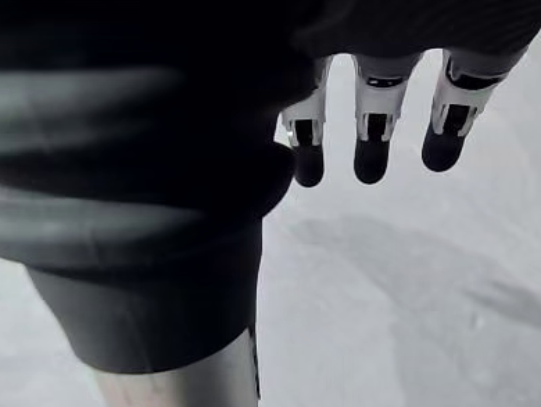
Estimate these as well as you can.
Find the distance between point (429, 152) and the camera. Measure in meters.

That's 0.166 meters.

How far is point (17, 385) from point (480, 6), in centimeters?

Straight line: 20.1 centimeters.

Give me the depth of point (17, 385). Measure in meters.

0.171 meters or so.

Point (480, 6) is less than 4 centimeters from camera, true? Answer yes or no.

No

